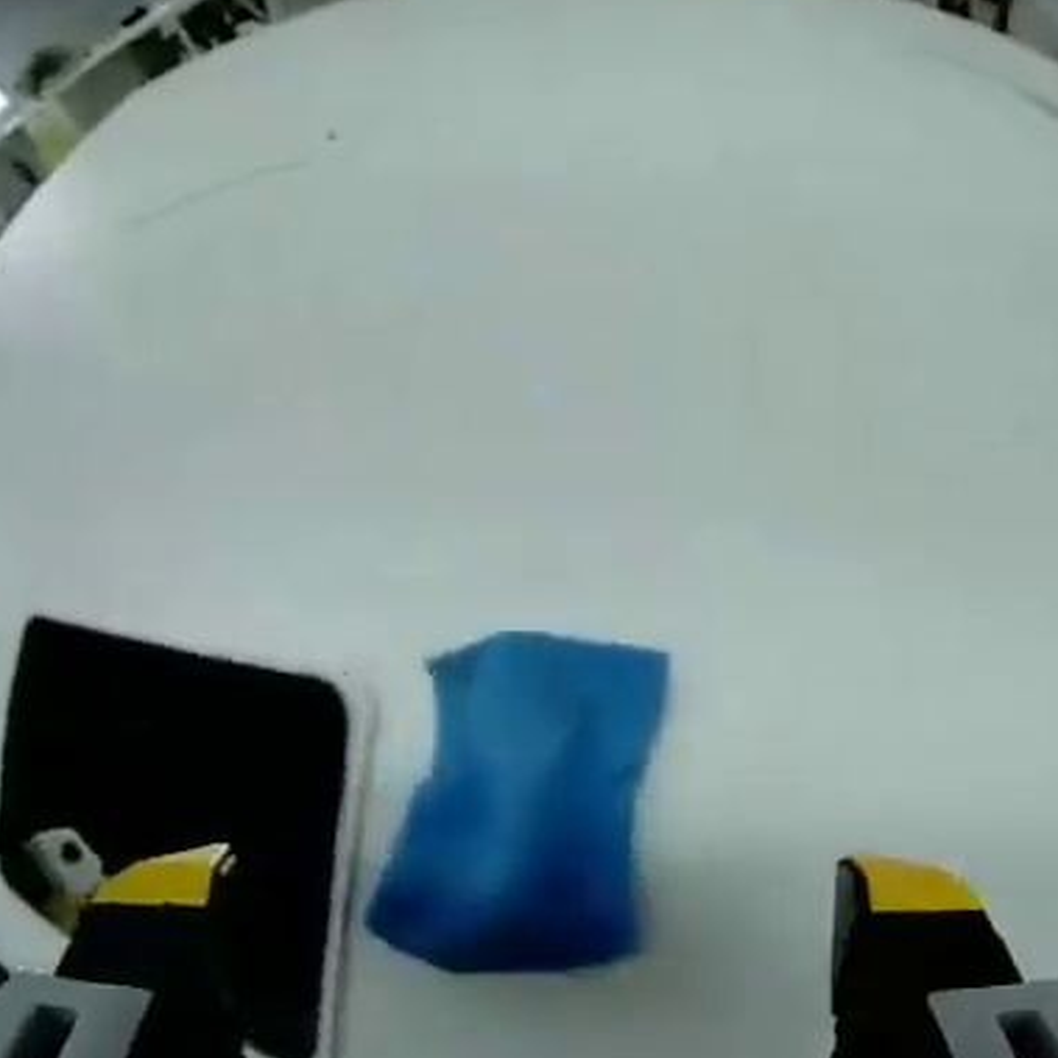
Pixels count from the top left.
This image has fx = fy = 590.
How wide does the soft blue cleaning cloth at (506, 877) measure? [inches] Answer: approximately 2.6 inches
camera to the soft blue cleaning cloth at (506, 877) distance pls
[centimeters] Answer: approximately 15.5 centimeters
